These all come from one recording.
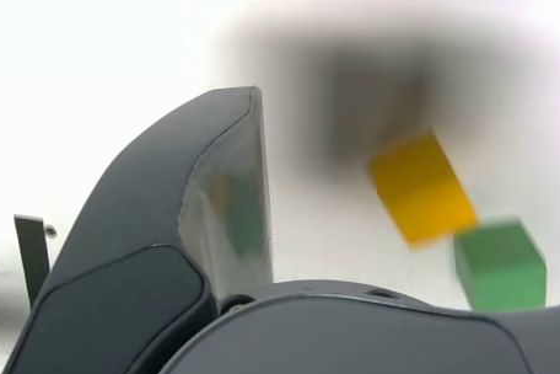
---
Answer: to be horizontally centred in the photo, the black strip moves right.
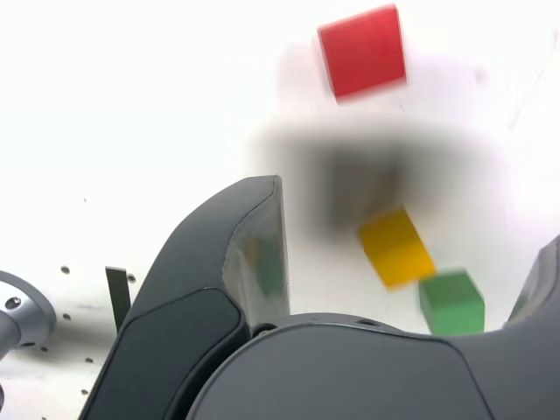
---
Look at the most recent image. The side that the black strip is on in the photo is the left.
